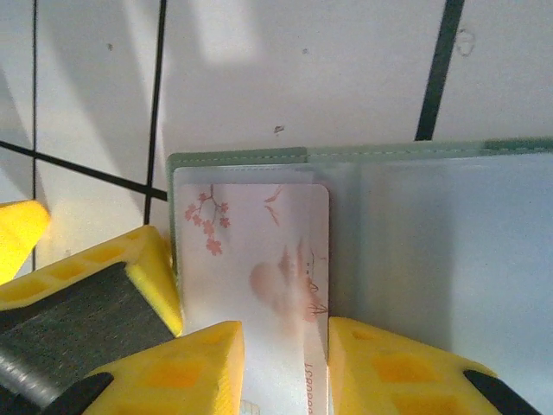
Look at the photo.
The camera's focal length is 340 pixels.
**Question:** Shift the hand to face the blossom-print credit card near (259, 251): how much over and up or down?
**Answer:** left: 0.8 centimetres; up: 1.2 centimetres

**Question:** How much more must the gripper move forward for its fingers to be level with the blossom-print credit card near (259, 251)?
(A) 0.6 centimetres
(B) 1.2 centimetres
(C) 2.5 centimetres
**Answer:** (C) 2.5 centimetres

